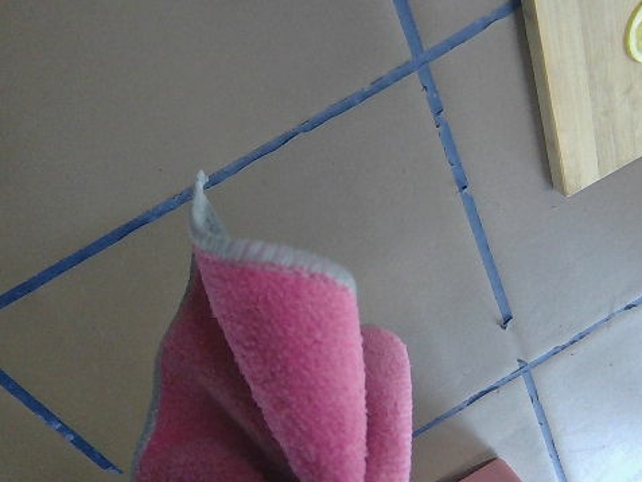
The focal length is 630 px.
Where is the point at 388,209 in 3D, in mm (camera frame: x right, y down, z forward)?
(56, -26, 522)

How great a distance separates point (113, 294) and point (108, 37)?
7.63 inches

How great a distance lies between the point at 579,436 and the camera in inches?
32.04

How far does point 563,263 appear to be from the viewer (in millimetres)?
630

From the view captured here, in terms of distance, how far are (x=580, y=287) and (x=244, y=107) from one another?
41.8 cm

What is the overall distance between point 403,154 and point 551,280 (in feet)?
0.794

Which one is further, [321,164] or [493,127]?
[493,127]

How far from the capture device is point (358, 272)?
548 mm

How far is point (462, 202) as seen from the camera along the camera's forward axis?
1.789ft

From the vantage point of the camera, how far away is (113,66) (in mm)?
390

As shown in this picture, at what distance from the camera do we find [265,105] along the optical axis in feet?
1.438

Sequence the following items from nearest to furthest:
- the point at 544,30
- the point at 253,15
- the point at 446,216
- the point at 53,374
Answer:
the point at 253,15
the point at 544,30
the point at 53,374
the point at 446,216

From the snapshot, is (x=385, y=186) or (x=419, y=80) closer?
(x=419, y=80)

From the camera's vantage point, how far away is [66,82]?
385 mm

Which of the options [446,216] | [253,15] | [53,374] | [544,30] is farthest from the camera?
[446,216]

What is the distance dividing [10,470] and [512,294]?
48.7 cm

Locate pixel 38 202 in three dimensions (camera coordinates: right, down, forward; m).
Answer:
(-0.192, -0.026, 0.418)

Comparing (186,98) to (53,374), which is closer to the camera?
(186,98)

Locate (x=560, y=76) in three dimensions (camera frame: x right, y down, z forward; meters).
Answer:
(0.186, -0.128, 0.491)

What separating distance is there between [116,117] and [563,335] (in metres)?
0.523

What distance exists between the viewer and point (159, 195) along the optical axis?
0.447 meters

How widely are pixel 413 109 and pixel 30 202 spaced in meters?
0.285

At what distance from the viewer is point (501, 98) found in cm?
50.2
